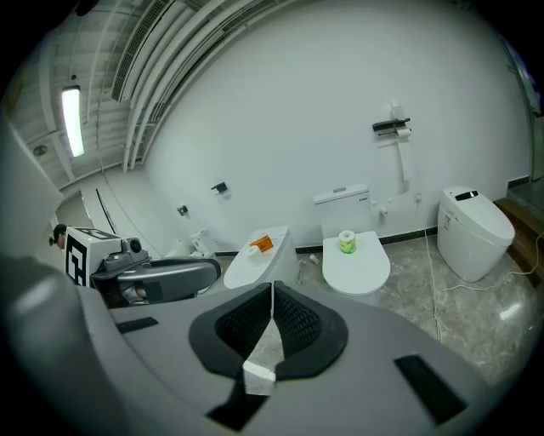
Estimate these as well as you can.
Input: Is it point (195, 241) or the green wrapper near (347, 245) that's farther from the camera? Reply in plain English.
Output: Comparing point (195, 241) with the green wrapper near (347, 245), the object at greater depth is point (195, 241).
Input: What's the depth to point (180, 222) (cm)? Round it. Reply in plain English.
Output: Seen from the camera, point (180, 222) lies at a depth of 234 cm.
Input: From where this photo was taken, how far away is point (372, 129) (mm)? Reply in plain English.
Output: The distance from the camera to point (372, 129) is 722 mm.
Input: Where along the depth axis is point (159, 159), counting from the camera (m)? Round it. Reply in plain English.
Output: Point (159, 159) appears at a camera distance of 1.81 m.
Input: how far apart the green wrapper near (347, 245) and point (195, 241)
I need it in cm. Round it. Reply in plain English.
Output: Between the green wrapper near (347, 245) and point (195, 241), the distance is 176 cm.
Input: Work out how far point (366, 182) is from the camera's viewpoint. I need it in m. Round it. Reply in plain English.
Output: Relative to the camera, point (366, 182) sits at a depth of 0.93 m.
